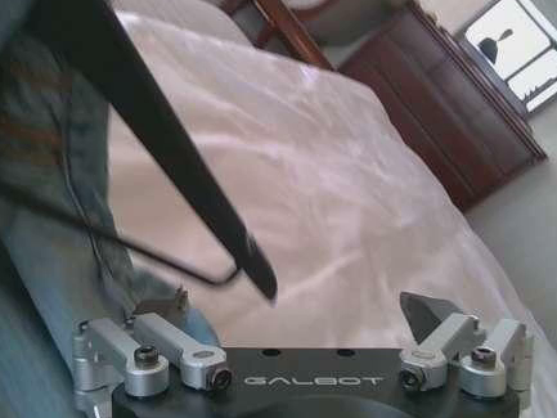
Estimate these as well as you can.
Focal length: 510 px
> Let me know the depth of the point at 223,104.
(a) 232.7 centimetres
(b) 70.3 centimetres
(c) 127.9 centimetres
b
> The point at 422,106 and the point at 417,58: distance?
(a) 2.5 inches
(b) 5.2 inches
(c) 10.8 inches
c
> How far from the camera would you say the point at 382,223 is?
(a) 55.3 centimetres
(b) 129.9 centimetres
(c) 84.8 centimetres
c
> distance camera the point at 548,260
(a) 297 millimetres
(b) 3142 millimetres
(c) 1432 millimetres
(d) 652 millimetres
b
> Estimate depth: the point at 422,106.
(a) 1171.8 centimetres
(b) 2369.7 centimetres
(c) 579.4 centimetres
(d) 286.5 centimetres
d
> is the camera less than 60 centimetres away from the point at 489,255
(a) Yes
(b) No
b
